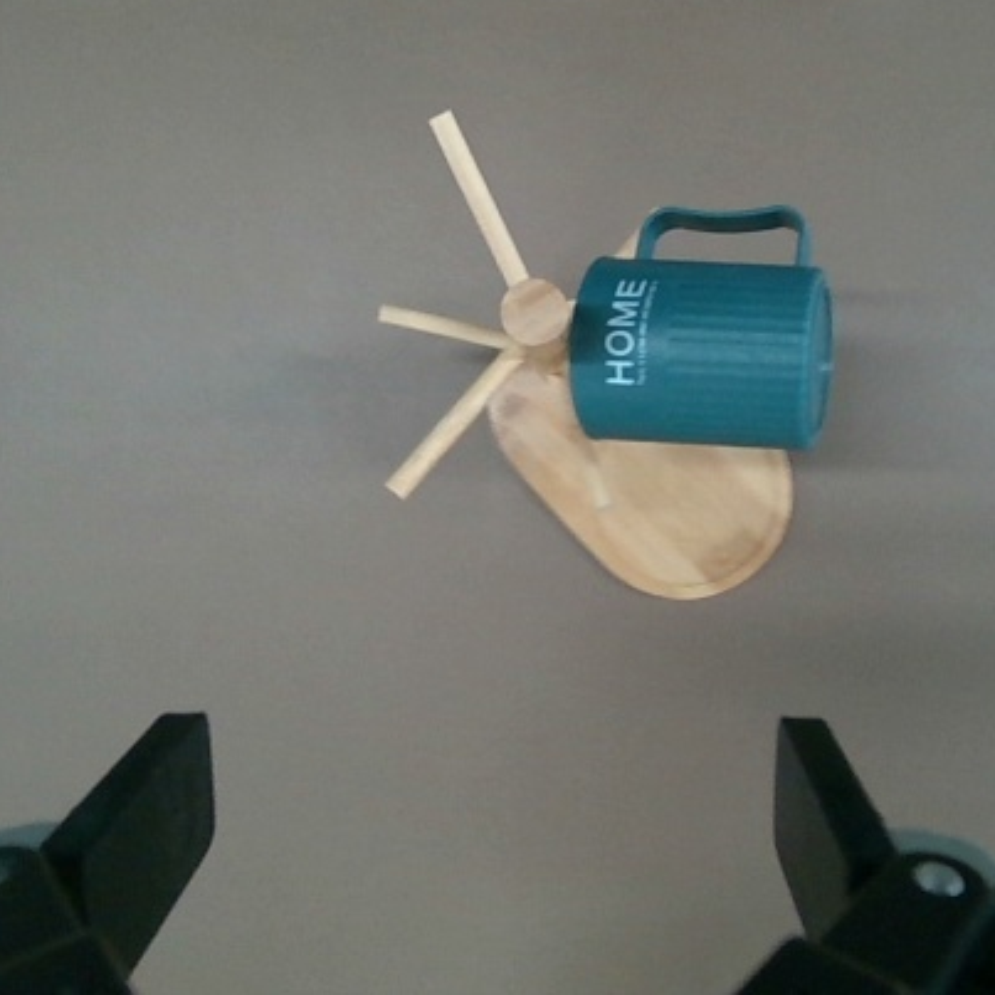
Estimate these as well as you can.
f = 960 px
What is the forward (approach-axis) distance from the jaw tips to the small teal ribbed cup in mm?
222mm
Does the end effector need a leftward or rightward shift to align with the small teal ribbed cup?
right
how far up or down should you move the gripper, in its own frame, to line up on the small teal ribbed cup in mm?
up by 67mm
